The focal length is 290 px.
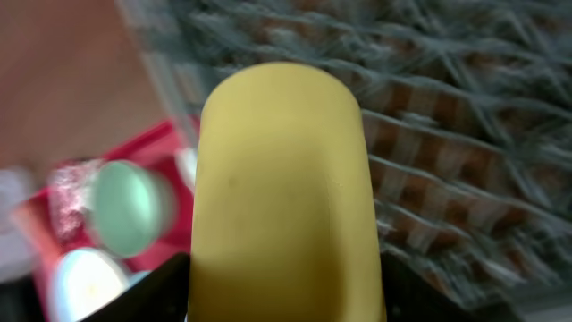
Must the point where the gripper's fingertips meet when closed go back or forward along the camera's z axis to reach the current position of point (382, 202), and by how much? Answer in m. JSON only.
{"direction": "forward", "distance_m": 0.178}

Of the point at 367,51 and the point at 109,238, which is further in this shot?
the point at 109,238

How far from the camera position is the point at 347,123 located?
10.3 centimetres

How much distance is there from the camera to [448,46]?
237 mm

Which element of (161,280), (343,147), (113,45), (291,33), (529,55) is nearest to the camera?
(161,280)

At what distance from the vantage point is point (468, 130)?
239 millimetres

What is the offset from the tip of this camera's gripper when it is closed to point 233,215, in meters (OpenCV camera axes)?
(-0.014, -0.019, -0.010)

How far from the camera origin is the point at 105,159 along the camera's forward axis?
0.396 meters

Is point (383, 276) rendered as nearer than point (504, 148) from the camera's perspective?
Yes

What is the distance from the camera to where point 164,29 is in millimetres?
284

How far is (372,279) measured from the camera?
0.280ft

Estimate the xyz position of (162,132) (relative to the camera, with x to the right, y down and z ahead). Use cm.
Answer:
(-15.9, -3.5, 37.9)

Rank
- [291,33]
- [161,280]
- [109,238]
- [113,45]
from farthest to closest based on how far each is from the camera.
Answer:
[113,45] → [109,238] → [291,33] → [161,280]

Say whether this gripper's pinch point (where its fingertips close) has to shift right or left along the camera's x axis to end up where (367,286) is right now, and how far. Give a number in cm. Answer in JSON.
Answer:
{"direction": "right", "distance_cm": 2.5}

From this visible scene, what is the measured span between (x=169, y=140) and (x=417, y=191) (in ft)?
0.995

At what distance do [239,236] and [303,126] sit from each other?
3.8 cm

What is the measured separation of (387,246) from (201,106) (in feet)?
0.715

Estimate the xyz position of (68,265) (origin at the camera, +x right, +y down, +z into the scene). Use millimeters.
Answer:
(-335, 164, 447)

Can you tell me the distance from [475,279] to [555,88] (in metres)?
0.154

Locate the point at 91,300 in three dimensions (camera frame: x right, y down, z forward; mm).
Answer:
(-293, 216, 439)

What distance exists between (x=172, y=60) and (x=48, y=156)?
1.267 ft

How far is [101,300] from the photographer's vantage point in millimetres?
430

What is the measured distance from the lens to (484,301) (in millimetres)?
212

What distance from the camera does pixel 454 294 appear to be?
0.742ft

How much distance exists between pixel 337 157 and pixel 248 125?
0.030 metres

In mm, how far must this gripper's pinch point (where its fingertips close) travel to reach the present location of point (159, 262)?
361
